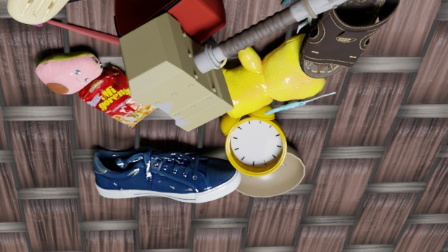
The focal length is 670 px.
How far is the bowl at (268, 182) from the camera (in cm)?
134.0
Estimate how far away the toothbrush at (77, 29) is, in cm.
110.1
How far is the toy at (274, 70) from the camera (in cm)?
114.7
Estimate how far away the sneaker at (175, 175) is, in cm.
127.0
